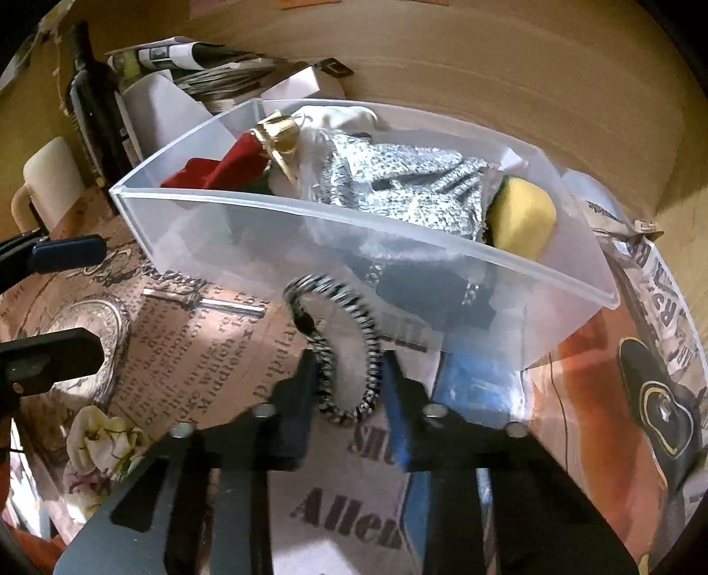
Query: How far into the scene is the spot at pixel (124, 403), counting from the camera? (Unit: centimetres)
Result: It's 10.4 cm away.
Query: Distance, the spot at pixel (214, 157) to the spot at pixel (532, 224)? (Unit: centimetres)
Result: Somewhere around 22.4 cm.
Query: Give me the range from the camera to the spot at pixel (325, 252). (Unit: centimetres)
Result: It's roughly 10.1 cm from the lens.
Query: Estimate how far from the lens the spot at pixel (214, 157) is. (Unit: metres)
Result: Its depth is about 0.180 m.
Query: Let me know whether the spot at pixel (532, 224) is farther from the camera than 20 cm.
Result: No
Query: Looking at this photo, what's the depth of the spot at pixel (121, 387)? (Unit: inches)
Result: It's 4.3 in away.
